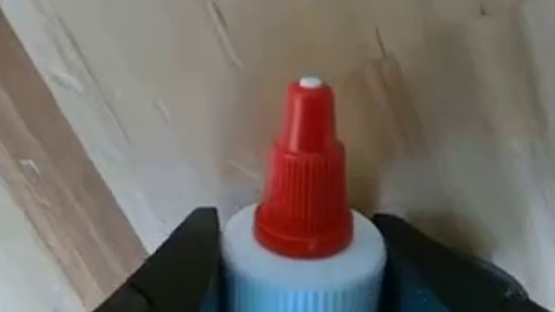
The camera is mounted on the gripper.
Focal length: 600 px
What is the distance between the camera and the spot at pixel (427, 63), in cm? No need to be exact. around 10cm
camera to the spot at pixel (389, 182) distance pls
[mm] around 111mm
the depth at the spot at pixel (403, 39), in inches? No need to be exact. around 4in
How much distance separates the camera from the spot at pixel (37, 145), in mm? around 107mm
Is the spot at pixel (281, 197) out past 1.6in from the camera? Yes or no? yes
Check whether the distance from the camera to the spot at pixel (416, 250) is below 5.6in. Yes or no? yes
